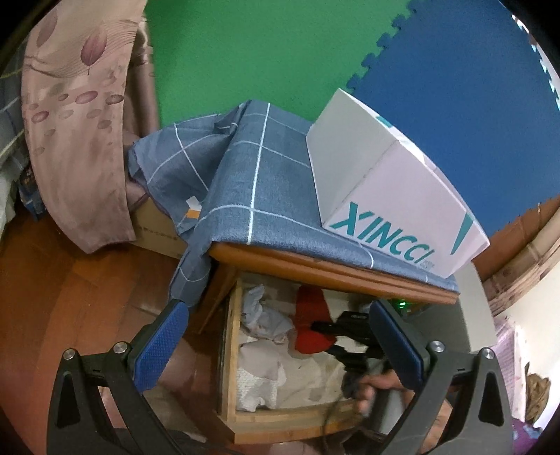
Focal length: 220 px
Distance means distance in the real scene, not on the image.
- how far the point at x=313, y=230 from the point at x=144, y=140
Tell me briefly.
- Somewhere around 43.7 centimeters.
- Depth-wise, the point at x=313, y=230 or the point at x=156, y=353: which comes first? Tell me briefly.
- The point at x=156, y=353 is closer to the camera.
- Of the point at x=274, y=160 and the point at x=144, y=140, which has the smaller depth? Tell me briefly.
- Looks like the point at x=274, y=160.
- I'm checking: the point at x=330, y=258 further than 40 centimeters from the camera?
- no
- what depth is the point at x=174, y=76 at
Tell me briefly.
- It's 39.6 centimeters away.
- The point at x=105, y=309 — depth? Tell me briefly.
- Looks like 42.3 centimeters.
